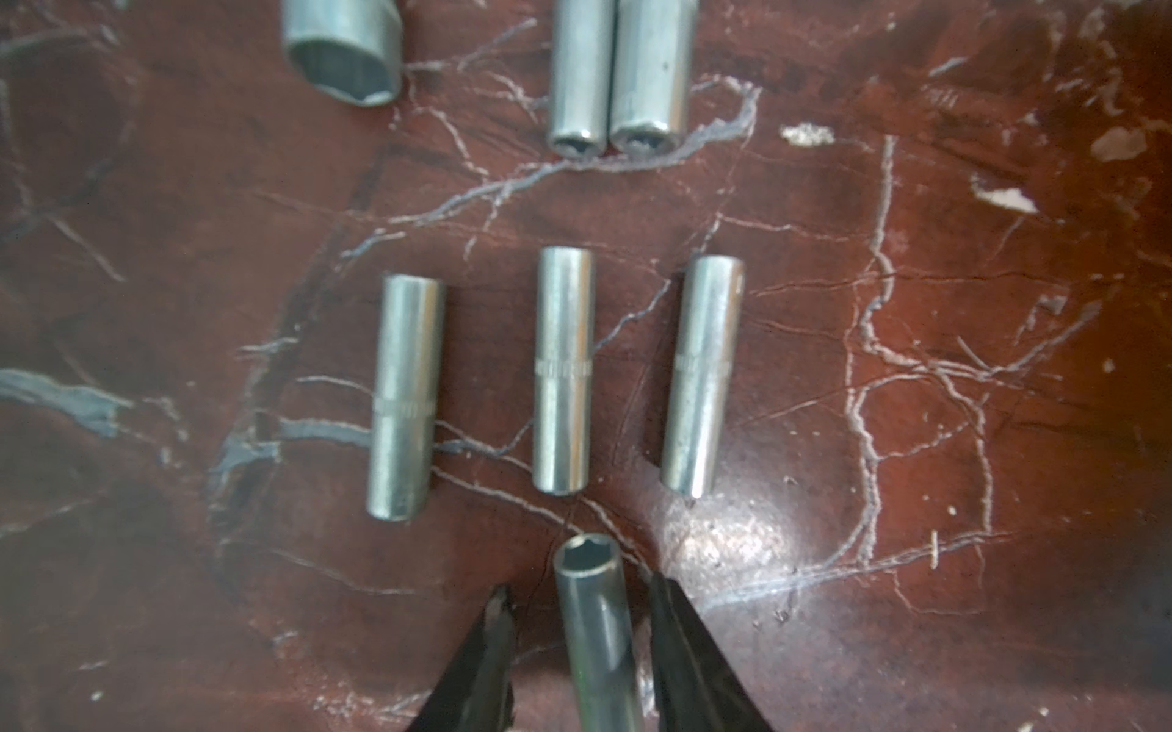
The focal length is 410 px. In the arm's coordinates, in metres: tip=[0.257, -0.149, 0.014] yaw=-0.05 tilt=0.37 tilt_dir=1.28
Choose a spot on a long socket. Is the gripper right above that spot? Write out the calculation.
Long socket: at (412, 296)
Going straight down, the gripper lands at: (585, 596)
Error right in the picture: about -0.033 m
Error up in the picture: about 0.063 m
Picture right, in the arm's axes = (cos(yaw), sin(yaw)) = (cos(-0.05), sin(-0.05)) = (0.999, -0.050)
Picture up, in the arm's axes = (-sin(yaw), cos(yaw)) = (0.050, 0.999)
Move = error right * picture right + error up * picture up = -0.033 * (0.999, -0.050) + 0.063 * (0.050, 0.999) = (-0.030, 0.065) m
Target = tip + move = (0.257, -0.149) + (-0.030, 0.065) = (0.227, -0.084) m
Distance to move = sqrt((-0.030)^2 + 0.065^2) = 0.072 m
Lined up (within 0.02 m)? 0.072 >= 0.02, so no
